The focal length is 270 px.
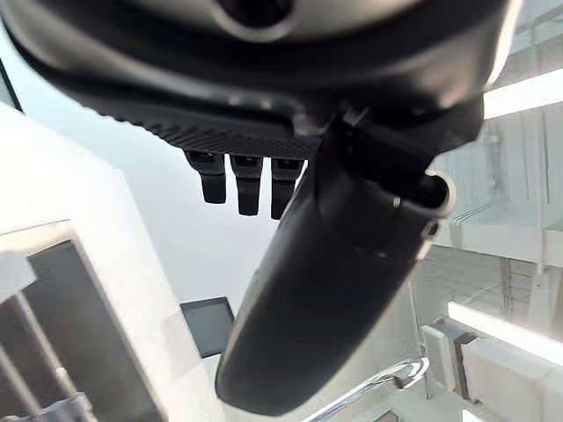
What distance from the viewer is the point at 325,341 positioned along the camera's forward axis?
0.212 ft

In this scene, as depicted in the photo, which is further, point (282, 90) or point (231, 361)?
point (231, 361)

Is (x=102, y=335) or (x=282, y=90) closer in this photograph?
(x=282, y=90)

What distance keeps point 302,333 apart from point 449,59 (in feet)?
0.203

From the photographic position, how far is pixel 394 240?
0.179ft

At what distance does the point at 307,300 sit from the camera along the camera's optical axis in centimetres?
6.2

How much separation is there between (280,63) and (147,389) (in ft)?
1.594

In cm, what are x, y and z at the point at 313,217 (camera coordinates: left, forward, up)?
(-0.4, 5.7, 0.1)

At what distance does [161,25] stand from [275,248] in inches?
1.84

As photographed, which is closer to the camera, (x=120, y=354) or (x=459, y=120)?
(x=459, y=120)

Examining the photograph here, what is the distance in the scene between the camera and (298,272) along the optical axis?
61 millimetres

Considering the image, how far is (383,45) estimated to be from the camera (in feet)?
0.136

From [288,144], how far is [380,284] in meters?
0.044

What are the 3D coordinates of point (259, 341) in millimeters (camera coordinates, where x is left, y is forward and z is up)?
(9, 69, -31)

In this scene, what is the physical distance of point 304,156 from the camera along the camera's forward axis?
8.9 cm

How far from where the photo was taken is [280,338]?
0.067 meters

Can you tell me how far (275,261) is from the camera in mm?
64

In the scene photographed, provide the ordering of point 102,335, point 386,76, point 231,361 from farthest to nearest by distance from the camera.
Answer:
point 102,335
point 231,361
point 386,76

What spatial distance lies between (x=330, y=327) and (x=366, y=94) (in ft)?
0.166

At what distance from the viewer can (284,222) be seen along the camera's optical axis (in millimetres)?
65

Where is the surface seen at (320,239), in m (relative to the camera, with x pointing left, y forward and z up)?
(-0.006, 0.058, -0.004)

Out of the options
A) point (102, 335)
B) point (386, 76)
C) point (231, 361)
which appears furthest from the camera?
point (102, 335)

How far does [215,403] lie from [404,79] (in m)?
1.013
